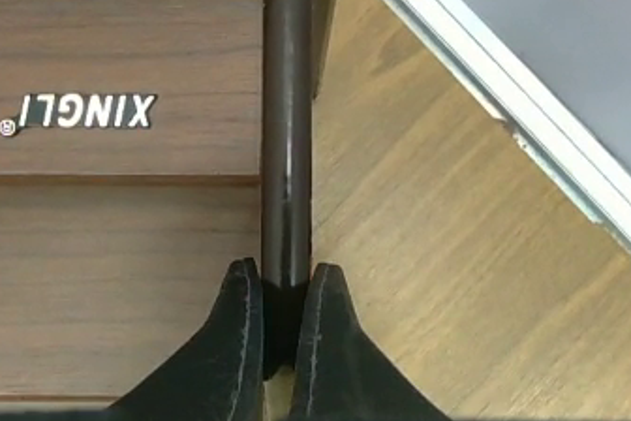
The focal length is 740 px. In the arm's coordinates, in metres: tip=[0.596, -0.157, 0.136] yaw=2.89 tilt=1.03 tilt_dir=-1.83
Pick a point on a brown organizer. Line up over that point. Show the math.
Brown organizer: pixel (14, 117)
Where the gripper would land: (301, 292)
Error right in the picture ≈ -0.049 m
Error up in the picture ≈ 0.029 m
Picture right, in the arm's axes = (cos(yaw), sin(yaw)) = (cos(2.89), sin(2.89)) = (-0.969, 0.249)
Picture up, in the arm's axes = (-sin(yaw), cos(yaw)) = (-0.249, -0.969)
Move = error right × picture right + error up × picture up = -0.049 × (-0.969, 0.249) + 0.029 × (-0.249, -0.969) = (0.040, -0.040) m
New position = tip + move = (0.596, -0.157) + (0.040, -0.040) = (0.636, -0.197) m
Distance to move = √(0.040² + (-0.040)²) = 0.057 m
Lined up before the move (within 0.02 m)? 0.057 ≥ 0.02, so no
